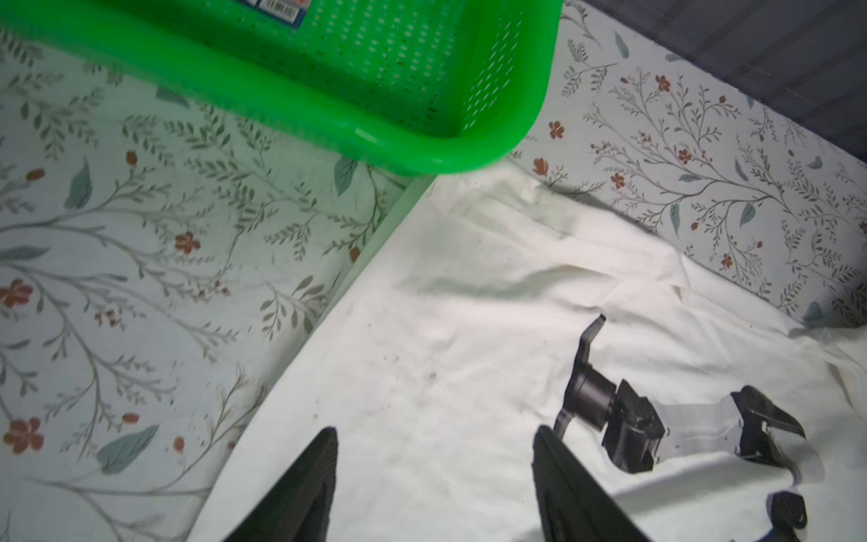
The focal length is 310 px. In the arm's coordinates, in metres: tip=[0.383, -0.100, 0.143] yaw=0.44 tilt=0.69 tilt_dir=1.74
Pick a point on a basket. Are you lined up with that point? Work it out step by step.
Basket: pixel (422, 155)
Spot straight below the gripper: (391, 384)
Offset right in the image ≈ 0.003 m
Offset up in the image ≈ 0.112 m
Image right, in the arm's axes = (cos(yaw), sin(yaw)) = (cos(0.44), sin(0.44)) = (0.905, 0.426)
Image up, in the arm's axes = (-sin(yaw), cos(yaw)) = (-0.426, 0.905)
Move = offset right · image right + offset up · image up = 0.003 · (0.905, 0.426) + 0.112 · (-0.426, 0.905) = (-0.045, 0.103) m
New position = tip + move = (0.383, -0.100) + (-0.045, 0.103) = (0.338, 0.003) m
Length of the move = √((-0.045)² + 0.103²) = 0.112 m
Lined up (within 0.02 m)? 0.112 ≥ 0.02, so no
